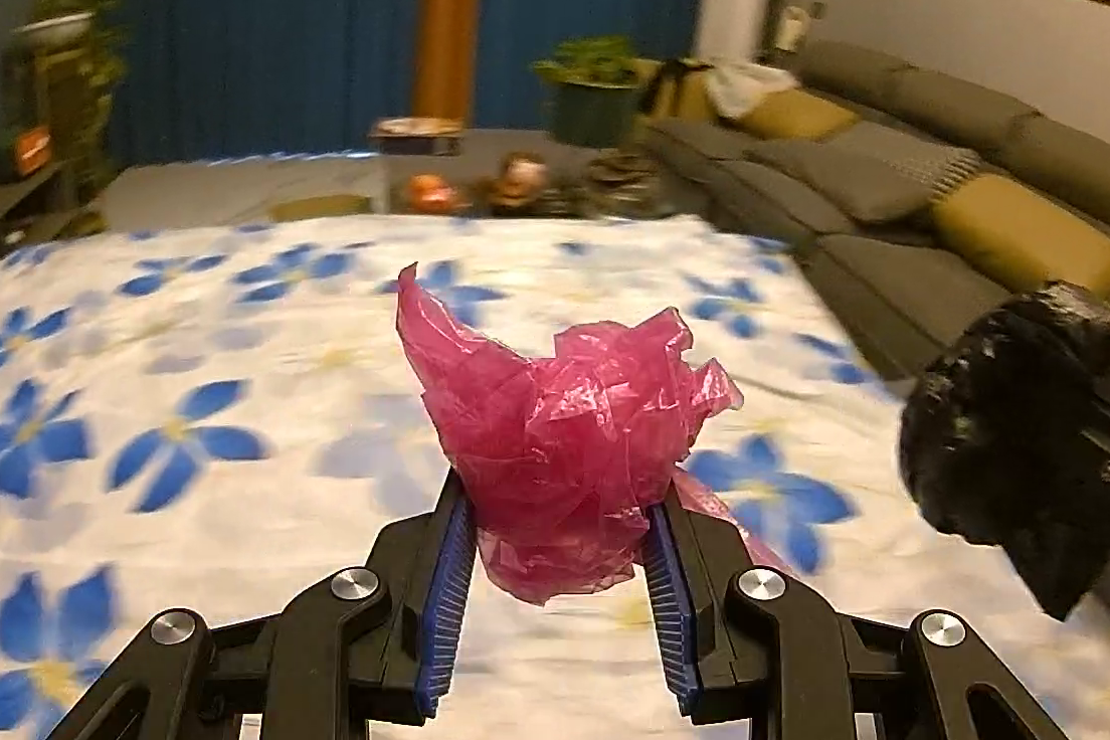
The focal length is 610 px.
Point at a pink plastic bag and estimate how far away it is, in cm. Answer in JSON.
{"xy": [564, 444], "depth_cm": 9.4}
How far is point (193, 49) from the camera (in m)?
2.463
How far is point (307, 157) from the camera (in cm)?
289.2
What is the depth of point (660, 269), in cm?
54.0
